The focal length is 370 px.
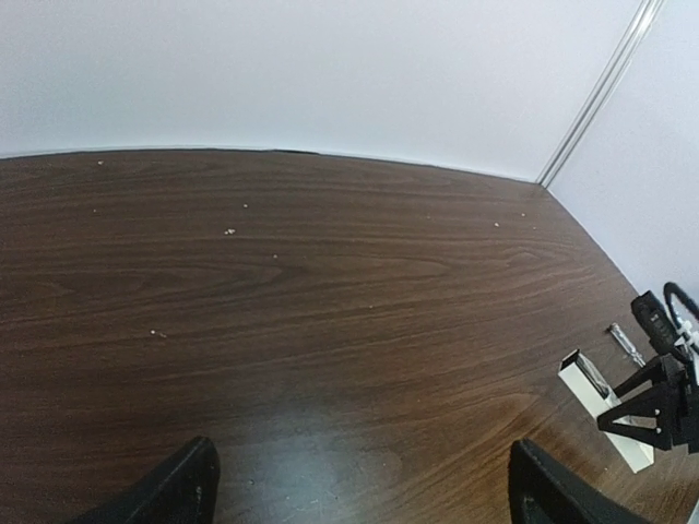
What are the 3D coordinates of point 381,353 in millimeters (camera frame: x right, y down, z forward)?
(20, 71, 321)

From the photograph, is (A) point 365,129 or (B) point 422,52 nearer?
(B) point 422,52

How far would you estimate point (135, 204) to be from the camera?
345 millimetres

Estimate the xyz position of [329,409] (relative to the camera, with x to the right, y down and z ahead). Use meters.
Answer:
(-0.023, 0.105, 0.268)

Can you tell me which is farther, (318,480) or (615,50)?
(615,50)

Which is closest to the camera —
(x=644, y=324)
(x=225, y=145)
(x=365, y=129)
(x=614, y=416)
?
(x=644, y=324)

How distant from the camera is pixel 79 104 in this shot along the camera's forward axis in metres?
0.35

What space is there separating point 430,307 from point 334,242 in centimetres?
12.6

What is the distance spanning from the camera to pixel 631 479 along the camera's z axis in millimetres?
294

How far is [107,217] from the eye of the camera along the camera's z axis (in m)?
0.32

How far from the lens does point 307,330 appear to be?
313 millimetres

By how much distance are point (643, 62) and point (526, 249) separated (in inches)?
22.83

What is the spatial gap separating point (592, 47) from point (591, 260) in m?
0.47

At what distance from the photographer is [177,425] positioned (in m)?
0.22

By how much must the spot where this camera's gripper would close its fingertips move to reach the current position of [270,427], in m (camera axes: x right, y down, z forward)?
(-0.065, 0.058, 0.150)

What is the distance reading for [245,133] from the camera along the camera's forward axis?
1.636 feet

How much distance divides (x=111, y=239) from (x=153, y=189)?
91mm

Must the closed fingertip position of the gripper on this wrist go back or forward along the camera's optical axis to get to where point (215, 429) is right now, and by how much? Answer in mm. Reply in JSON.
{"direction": "forward", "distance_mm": 134}

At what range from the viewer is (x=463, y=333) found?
1.218ft

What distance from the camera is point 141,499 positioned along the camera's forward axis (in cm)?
5.9

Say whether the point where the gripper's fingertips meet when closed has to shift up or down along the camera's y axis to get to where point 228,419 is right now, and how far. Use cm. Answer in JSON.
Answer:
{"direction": "down", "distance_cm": 5.1}

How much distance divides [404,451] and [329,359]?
97mm

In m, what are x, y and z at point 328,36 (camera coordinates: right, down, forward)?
(-0.043, -0.326, 0.435)

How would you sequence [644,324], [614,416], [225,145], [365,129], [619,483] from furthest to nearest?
[365,129]
[225,145]
[619,483]
[614,416]
[644,324]

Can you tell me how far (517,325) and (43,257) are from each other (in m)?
0.52

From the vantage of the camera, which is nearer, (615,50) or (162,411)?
(162,411)

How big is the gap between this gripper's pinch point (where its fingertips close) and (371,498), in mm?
172
